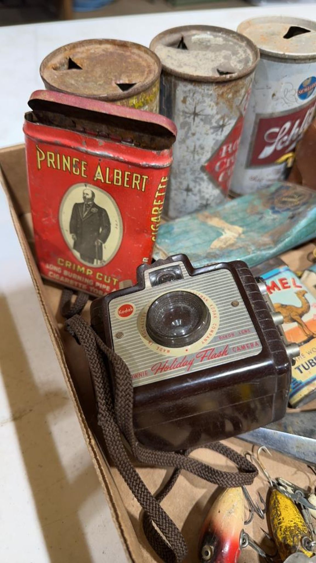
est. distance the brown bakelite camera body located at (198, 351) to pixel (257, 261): 0.13 m
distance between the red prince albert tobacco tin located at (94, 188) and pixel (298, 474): 0.19 m
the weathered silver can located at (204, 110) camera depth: 0.43 m
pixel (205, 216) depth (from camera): 0.48 m
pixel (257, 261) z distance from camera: 0.46 m
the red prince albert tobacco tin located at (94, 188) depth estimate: 0.40 m
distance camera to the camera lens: 0.35 m
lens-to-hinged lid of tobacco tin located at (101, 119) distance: 0.38 m
